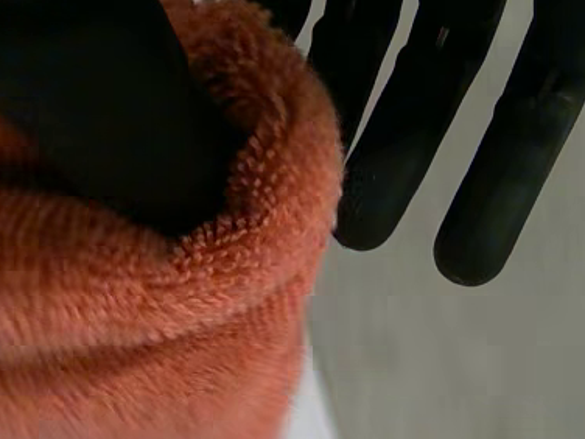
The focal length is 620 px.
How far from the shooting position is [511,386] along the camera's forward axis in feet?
1.868

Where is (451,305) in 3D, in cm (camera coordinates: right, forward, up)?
(15.7, 60.1, -8.5)

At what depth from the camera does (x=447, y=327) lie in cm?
59.8

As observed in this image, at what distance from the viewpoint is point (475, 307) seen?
593mm

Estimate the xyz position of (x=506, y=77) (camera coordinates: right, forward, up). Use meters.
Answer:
(0.214, 0.627, 0.142)

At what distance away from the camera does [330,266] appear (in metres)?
0.647

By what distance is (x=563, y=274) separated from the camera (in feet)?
1.883

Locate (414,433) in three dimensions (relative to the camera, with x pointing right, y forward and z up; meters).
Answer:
(0.120, 0.589, -0.210)

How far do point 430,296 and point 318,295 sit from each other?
0.116 m

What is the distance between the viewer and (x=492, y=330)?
584 millimetres

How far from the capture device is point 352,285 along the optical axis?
0.636 meters

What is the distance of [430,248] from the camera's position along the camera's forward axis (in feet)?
2.026

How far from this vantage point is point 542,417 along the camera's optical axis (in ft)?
1.823
